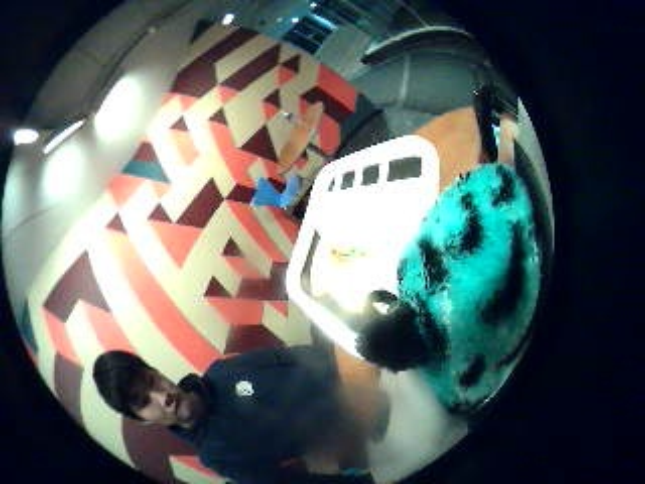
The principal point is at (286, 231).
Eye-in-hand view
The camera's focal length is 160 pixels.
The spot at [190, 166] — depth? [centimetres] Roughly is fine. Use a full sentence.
The z-distance from the camera to the spot at [190, 166] is 175 cm.
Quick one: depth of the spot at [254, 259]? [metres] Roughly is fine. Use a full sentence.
The depth of the spot at [254, 259] is 1.73 m.
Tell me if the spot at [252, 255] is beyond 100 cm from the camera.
yep
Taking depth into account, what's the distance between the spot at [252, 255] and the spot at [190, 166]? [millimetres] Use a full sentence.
Taking depth into account, the spot at [252, 255] and the spot at [190, 166] are 1423 mm apart.
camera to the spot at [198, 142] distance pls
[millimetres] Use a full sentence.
From where the picture was taken, the spot at [198, 142] is about 1735 mm away.
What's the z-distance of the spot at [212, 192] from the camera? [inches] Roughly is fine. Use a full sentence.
From the lens, the spot at [212, 192] is about 75 in away.
